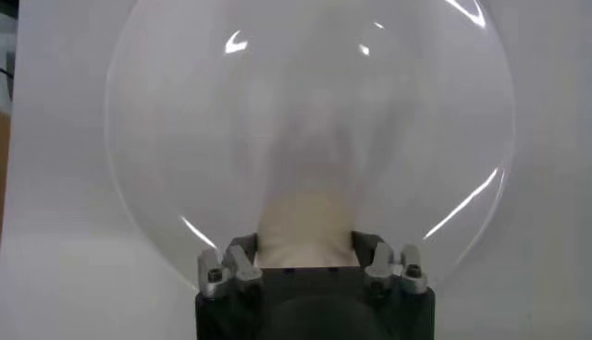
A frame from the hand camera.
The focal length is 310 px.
Can you tell if the spot at pixel (511, 224) is more than 16cm away from the camera? (yes/no)
Yes.

Estimate the camera's range to the spot at pixel (188, 180). [cm] Roughly is fine.
The spot at pixel (188, 180) has a depth from the camera of 25cm.

What distance is there between the spot at pixel (511, 224) and the spot at pixel (188, 180)? [cm] Roughly is fine.
Taking depth into account, the spot at pixel (511, 224) and the spot at pixel (188, 180) are 28cm apart.

How far from the camera would you say the spot at pixel (20, 321) is? [cm] Roughly is fine.
The spot at pixel (20, 321) has a depth from the camera of 24cm.

The spot at pixel (228, 150) — depth? [cm] Roughly is fine.
The distance between the lens and the spot at pixel (228, 150) is 25cm.

I'd like the distance from the camera to the spot at pixel (104, 91). [cm] Roughly is fine.
From the look of it, the spot at pixel (104, 91) is 26cm from the camera.

